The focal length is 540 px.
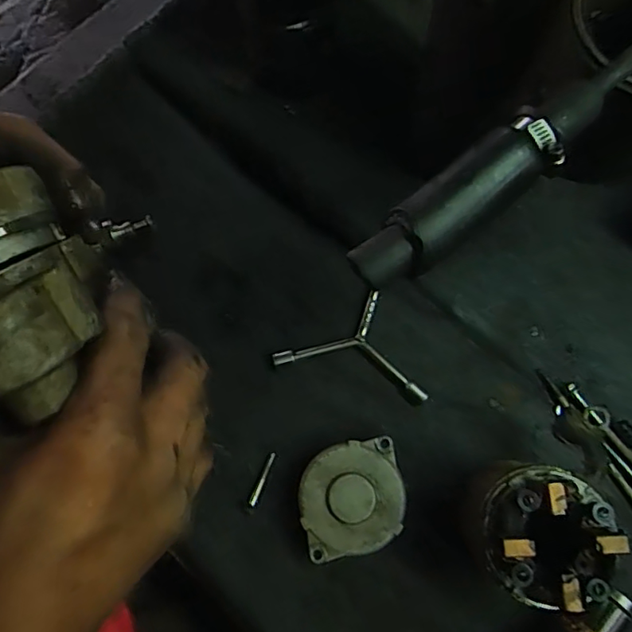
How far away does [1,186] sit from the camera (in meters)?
0.227

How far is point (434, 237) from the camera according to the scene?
0.218 meters

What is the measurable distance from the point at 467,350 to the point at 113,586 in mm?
334

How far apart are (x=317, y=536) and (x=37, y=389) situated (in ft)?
0.856

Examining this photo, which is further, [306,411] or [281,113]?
[281,113]

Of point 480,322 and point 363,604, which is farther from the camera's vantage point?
point 480,322

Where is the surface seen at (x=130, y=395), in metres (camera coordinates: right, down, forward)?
(-0.065, 0.028, 0.190)

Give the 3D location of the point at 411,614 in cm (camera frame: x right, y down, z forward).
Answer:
(6.9, 21.6, 39.3)

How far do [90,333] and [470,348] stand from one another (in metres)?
0.329

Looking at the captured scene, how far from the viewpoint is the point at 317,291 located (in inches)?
18.37

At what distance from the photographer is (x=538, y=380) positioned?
441mm

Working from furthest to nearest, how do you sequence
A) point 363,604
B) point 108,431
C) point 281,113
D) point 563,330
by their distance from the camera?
point 281,113 → point 563,330 → point 363,604 → point 108,431

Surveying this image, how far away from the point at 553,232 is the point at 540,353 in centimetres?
10.6

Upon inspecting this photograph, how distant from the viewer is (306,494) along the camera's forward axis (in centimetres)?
39.5

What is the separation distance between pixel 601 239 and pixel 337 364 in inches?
9.92

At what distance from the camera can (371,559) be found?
0.406m

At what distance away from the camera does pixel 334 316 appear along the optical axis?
17.97 inches

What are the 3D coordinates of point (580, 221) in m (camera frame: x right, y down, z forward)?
(0.227, -0.081, 0.467)

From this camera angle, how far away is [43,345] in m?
0.182

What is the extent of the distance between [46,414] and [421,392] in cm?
30.0

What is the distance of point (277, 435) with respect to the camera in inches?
17.27

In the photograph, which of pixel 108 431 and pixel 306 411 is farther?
pixel 306 411

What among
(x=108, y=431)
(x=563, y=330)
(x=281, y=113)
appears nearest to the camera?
(x=108, y=431)
